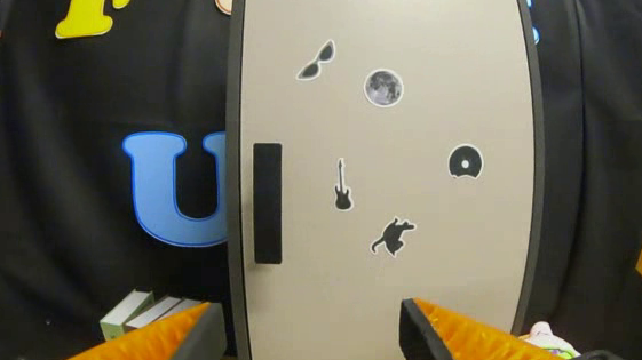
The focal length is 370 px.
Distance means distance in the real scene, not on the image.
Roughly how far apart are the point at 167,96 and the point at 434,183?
676mm

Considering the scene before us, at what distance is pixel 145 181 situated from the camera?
2.675 feet

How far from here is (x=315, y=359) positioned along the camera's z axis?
1.446 feet

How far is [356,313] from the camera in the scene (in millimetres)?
431

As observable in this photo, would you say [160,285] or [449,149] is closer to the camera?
[449,149]

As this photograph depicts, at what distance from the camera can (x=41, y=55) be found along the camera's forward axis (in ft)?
2.340

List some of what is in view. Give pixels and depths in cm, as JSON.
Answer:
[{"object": "cabinet", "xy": [383, 165], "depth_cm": 41.0}]

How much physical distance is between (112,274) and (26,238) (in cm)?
27.2

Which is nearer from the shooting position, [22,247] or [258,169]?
[258,169]

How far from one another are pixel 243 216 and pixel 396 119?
8.58 inches

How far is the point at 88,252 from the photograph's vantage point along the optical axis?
79.4 cm

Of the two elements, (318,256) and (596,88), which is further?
(596,88)

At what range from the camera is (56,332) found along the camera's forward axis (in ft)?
2.575

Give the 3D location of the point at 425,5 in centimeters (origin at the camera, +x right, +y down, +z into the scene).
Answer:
(13.2, -24.1, 39.0)

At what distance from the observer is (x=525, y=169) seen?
1.354 ft

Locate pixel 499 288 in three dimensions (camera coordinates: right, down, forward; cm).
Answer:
(23.5, 17.0, 42.8)

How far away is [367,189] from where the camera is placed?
41.3 centimetres

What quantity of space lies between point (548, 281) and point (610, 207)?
0.314 meters
